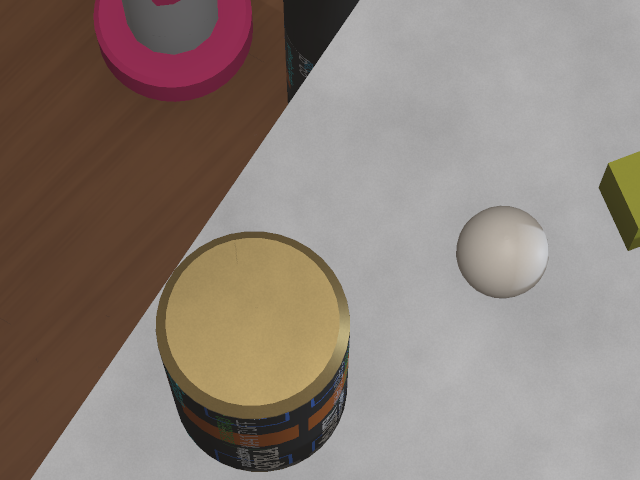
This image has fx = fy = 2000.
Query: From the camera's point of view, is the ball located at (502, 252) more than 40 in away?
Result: Nope
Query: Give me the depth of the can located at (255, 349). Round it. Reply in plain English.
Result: It's roughly 30 in from the lens.
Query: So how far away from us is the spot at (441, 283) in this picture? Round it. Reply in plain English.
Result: The camera is 35 in from the spot at (441, 283).
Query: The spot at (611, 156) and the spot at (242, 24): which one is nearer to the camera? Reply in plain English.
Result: the spot at (611, 156)
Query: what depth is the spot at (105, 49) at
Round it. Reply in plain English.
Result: Looks like 56 in.
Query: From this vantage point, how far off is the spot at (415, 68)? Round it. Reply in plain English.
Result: Estimated at 36 in.
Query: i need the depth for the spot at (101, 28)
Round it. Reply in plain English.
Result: Looks like 56 in.
